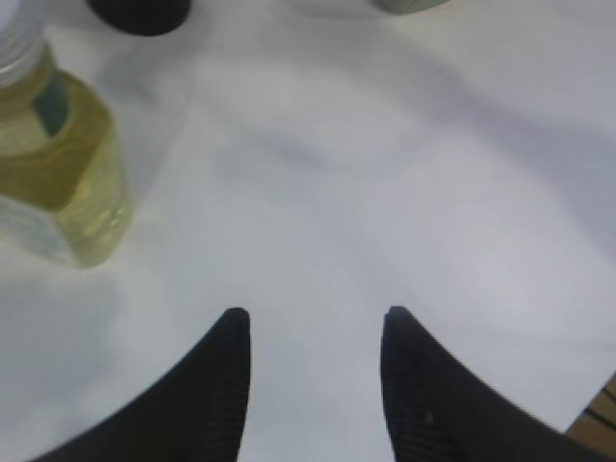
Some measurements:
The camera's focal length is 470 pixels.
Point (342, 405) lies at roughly 0.310 metres from the camera.
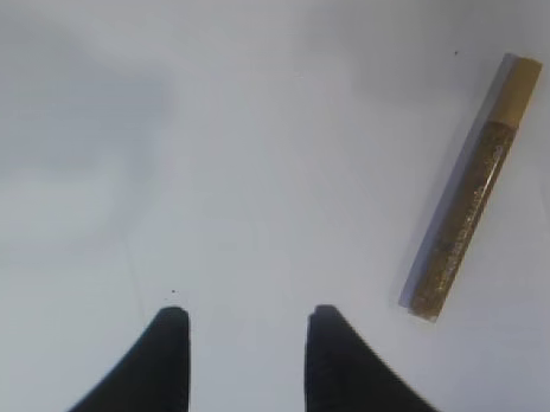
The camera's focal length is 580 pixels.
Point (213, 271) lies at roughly 0.276 metres from the camera.
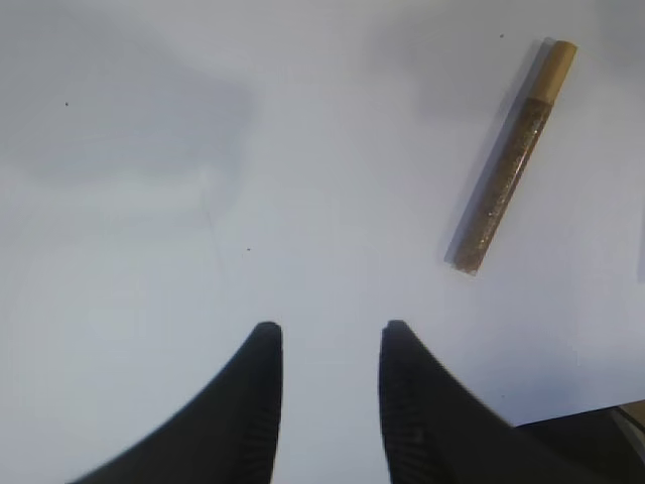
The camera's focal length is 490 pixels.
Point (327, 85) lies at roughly 0.256 metres from the camera.
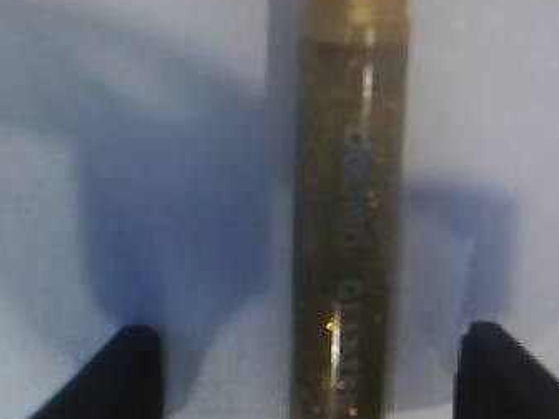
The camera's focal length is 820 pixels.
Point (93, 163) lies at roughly 0.107 metres from the camera.
